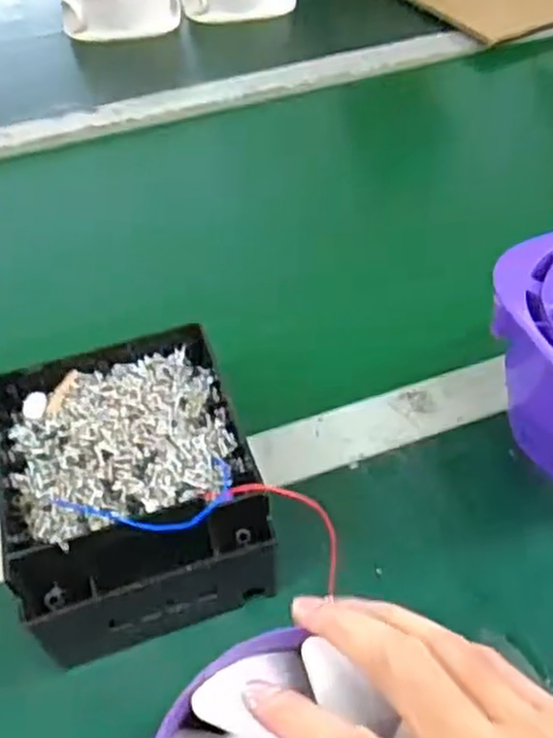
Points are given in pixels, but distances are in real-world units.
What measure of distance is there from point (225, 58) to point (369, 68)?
242 mm

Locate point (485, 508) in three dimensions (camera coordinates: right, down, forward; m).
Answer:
(0.119, 0.079, 0.415)

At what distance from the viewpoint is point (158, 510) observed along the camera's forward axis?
34.8cm

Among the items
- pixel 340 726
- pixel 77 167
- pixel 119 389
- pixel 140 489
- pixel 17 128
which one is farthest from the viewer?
pixel 77 167

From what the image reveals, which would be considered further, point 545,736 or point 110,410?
point 110,410

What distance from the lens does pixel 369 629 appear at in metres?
0.25

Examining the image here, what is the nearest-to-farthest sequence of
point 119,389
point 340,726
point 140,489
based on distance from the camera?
point 340,726 → point 140,489 → point 119,389

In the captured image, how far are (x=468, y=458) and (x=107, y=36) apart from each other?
2.209ft

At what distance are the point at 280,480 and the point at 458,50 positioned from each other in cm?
57.5

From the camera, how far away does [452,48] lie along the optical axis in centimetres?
77.6

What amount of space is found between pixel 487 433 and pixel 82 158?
25.26 inches

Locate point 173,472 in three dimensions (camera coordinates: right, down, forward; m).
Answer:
(-0.051, 0.051, 0.361)

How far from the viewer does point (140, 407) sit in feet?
1.25

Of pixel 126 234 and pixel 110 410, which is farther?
pixel 126 234

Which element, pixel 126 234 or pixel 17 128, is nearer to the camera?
pixel 17 128

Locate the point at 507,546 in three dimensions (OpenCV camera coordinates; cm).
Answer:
(12.6, 9.7, 40.0)

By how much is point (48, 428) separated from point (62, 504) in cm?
4.7

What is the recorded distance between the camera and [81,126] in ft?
2.33

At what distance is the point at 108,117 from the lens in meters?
0.72

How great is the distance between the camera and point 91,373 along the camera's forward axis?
0.41m

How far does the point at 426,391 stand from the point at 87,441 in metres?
0.22

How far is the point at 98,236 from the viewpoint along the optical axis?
36.83 inches

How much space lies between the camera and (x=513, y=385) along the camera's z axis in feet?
1.38
